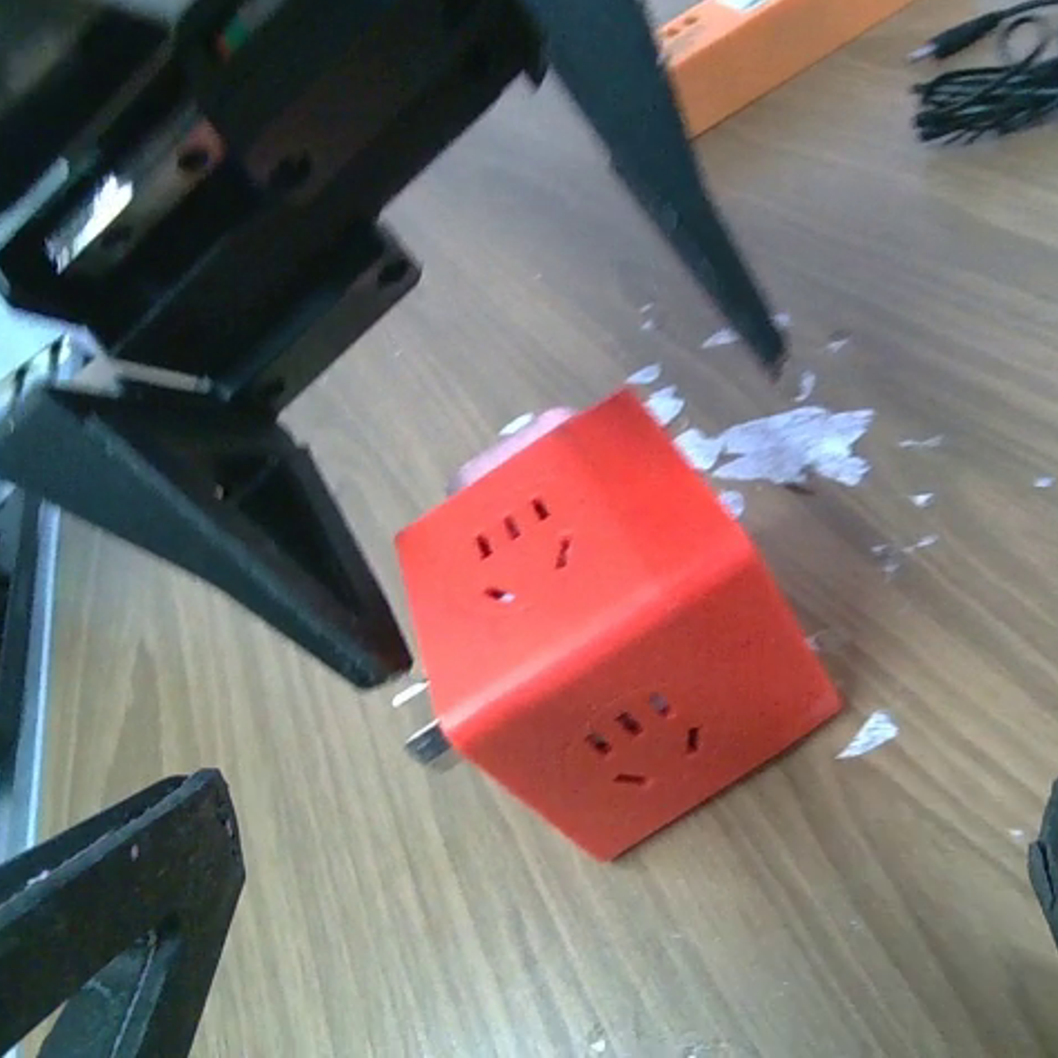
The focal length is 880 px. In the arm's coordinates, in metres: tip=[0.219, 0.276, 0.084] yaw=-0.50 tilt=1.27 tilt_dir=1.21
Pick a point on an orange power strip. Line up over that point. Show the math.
Orange power strip: pixel (744, 41)
Spot straight below the gripper: (825, 1011)
Error right in the picture ≈ 0.032 m, after correcting for the viewing angle (in raw pixels, the point is left of the landing spot)
Error up in the picture ≈ 0.349 m
Picture right, in the arm's axes = (cos(yaw), sin(yaw)) = (cos(-0.50), sin(-0.50)) = (0.878, -0.479)
Picture up, in the arm's axes = (-sin(yaw), cos(yaw)) = (0.479, 0.878)
Move = error right × picture right + error up × picture up = 0.032 × (0.878, -0.479) + 0.349 × (0.479, 0.878) = (0.195, 0.291) m
New position = tip + move = (0.219, 0.276) + (0.195, 0.291) = (0.414, 0.567) m
Distance to move = √(0.195² + 0.291²) = 0.350 m
Lined up before the move (within 0.02 m)? 0.350 ≥ 0.02, so no
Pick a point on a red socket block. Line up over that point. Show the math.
Red socket block: pixel (619, 661)
Spot straight below the gripper: (825, 1011)
Error right in the picture ≈ -0.013 m
Error up in the picture ≈ 0.041 m
Picture right, in the arm's axes = (cos(yaw), sin(yaw)) = (cos(-0.50), sin(-0.50)) = (0.878, -0.479)
Picture up, in the arm's axes = (-sin(yaw), cos(yaw)) = (0.479, 0.878)
Move = error right × picture right + error up × picture up = -0.013 × (0.878, -0.479) + 0.041 × (0.479, 0.878) = (0.008, 0.042) m
New position = tip + move = (0.219, 0.276) + (0.008, 0.042) = (0.227, 0.318) m
Distance to move = √(0.008² + 0.042²) = 0.043 m
Lined up before the move (within 0.02 m)? 0.043 ≥ 0.02, so no
